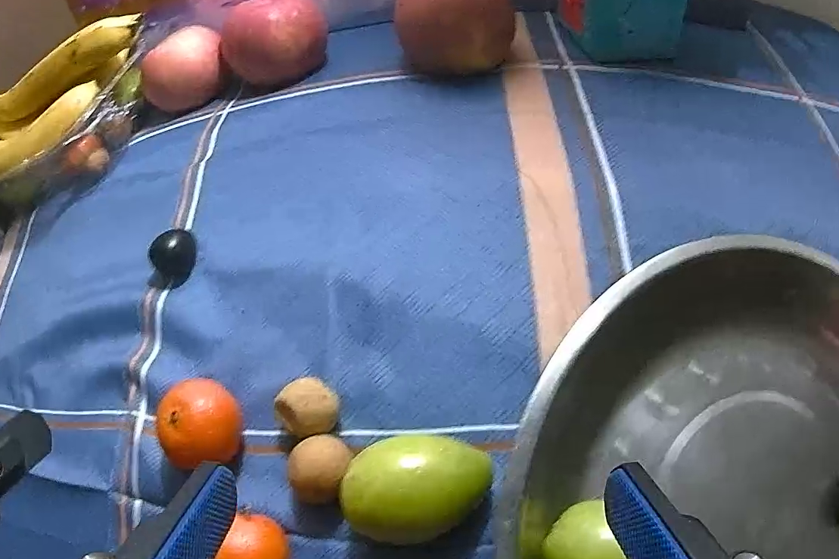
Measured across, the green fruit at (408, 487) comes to five centimetres.
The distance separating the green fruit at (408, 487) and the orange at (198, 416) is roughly nine centimetres.
